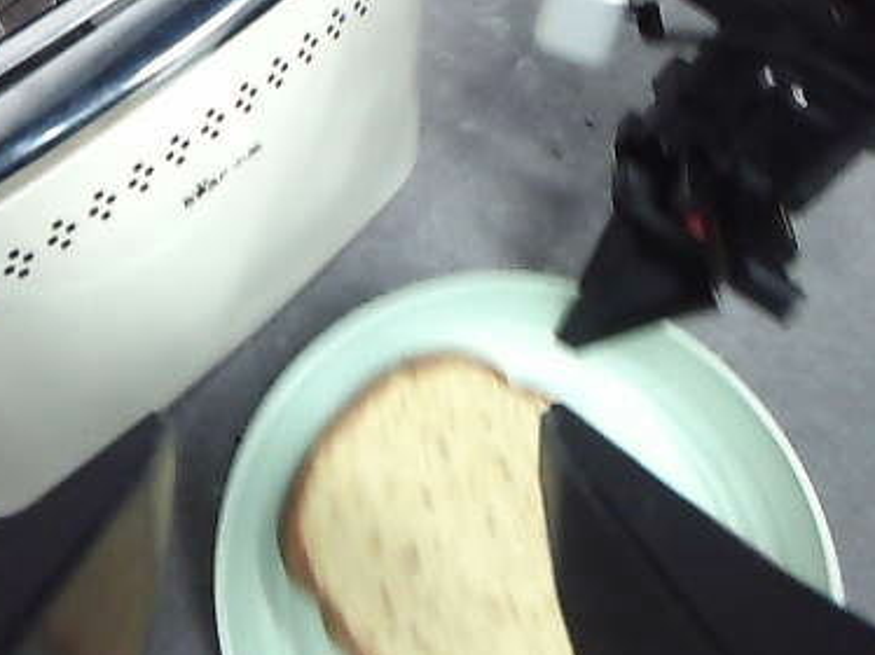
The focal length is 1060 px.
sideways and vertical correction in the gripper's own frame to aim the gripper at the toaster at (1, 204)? 90 millimetres to the left / 26 millimetres down
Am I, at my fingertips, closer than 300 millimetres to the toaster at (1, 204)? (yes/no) yes
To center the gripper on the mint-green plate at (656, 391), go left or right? right
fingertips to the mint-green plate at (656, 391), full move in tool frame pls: 113 millimetres to the right / 146 millimetres down / 249 millimetres forward
